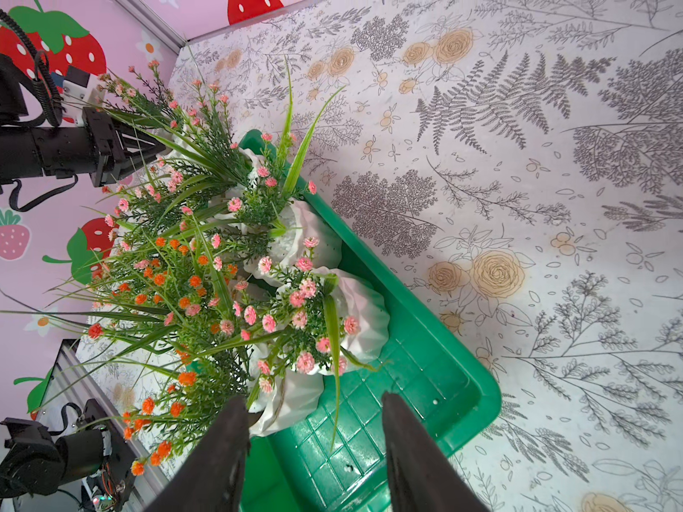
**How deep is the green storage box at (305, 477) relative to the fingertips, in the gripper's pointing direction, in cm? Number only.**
10.6

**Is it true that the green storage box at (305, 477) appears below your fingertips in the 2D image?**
yes

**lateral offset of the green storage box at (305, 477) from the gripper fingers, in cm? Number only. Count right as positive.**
-0.9

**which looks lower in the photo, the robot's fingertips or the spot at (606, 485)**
the spot at (606, 485)

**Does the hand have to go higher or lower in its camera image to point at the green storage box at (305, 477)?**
down

